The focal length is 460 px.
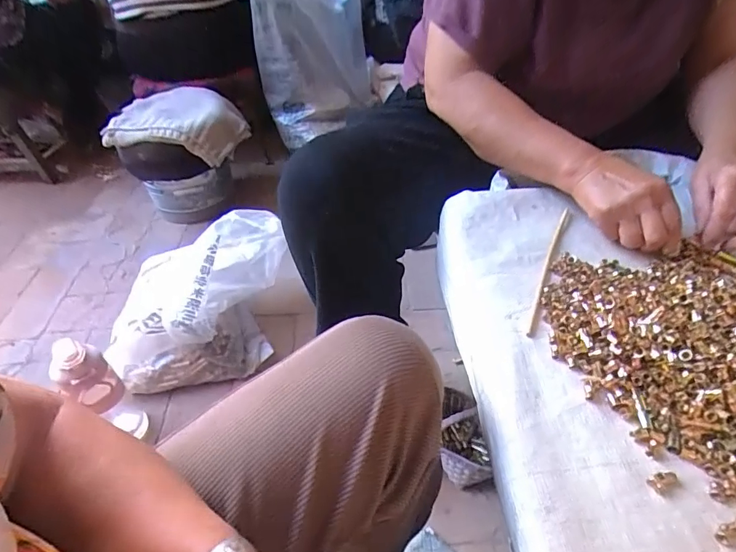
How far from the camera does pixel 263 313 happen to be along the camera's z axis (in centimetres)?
101.5

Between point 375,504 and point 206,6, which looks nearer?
point 375,504

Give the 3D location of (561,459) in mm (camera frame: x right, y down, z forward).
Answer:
(147, 139, 347)

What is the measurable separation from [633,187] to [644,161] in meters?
0.24

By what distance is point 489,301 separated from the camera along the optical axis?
464 mm

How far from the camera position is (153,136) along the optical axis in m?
1.04

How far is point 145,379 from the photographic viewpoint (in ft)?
2.82

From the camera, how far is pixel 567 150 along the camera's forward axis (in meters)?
0.54

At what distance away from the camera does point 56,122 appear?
54.96 inches

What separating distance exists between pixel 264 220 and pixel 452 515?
61.9 cm

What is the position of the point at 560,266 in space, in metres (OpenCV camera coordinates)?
(0.208, -0.010, 0.492)

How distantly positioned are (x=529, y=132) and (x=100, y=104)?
1512 mm

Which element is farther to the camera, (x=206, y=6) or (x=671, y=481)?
(x=206, y=6)

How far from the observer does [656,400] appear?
372mm

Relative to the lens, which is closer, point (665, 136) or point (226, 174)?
point (665, 136)

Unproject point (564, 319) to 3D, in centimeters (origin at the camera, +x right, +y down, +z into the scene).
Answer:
(18.8, 4.2, 43.7)

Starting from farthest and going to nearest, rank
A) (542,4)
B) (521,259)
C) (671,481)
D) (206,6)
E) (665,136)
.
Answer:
(206,6), (665,136), (542,4), (521,259), (671,481)

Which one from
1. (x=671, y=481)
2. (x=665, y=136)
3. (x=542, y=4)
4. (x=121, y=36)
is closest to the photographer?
(x=671, y=481)

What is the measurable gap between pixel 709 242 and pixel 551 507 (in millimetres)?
372

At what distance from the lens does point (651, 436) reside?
359 mm

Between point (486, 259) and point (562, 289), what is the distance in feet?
0.28

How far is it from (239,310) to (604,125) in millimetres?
779

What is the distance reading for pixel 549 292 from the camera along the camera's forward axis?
18.36 inches
